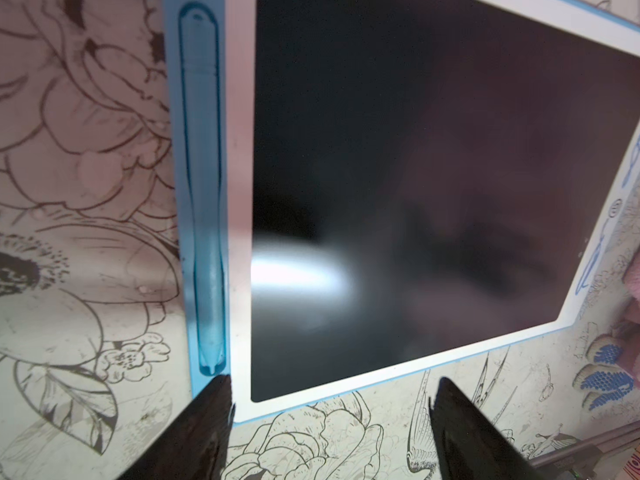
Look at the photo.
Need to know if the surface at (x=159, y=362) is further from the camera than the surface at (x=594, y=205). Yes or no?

no

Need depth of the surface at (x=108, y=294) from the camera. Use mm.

approx. 106 mm

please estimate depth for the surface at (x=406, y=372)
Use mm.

approx. 181 mm

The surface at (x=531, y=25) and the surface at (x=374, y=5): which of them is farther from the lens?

the surface at (x=531, y=25)

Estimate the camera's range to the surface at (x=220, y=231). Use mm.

approx. 109 mm

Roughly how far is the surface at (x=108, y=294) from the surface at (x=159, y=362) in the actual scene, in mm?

approx. 34 mm

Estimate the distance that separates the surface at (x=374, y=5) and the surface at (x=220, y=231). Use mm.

approx. 91 mm

